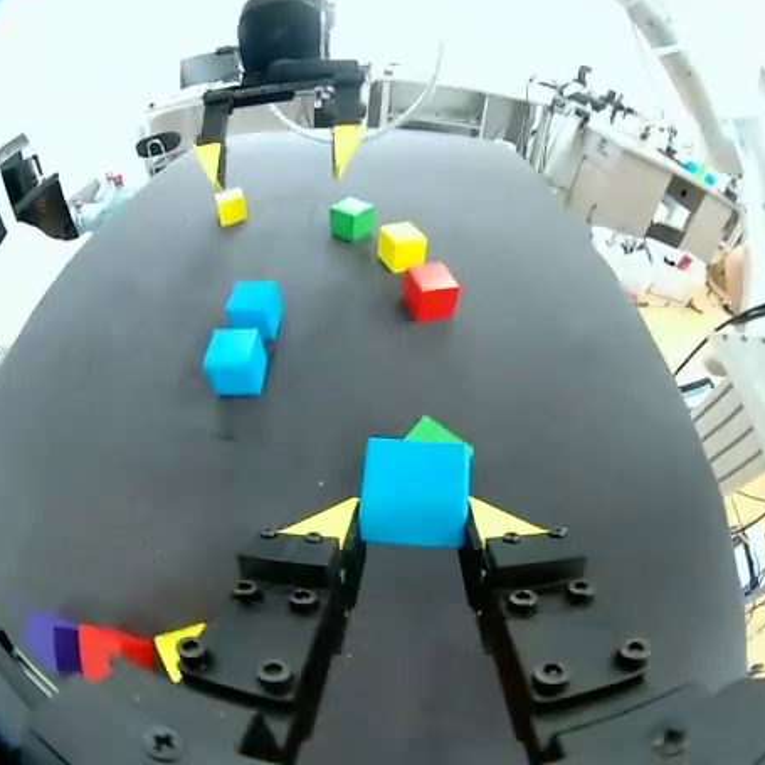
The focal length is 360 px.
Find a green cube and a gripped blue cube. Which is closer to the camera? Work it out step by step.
Green cube: pixel (352, 214), depth ~ 29.7 cm
Gripped blue cube: pixel (416, 483), depth ~ 9.6 cm
Comparison: 9.6 < 29.7
Answer: gripped blue cube
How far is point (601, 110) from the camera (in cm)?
143.9
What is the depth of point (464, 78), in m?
1.975
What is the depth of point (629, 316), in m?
0.302
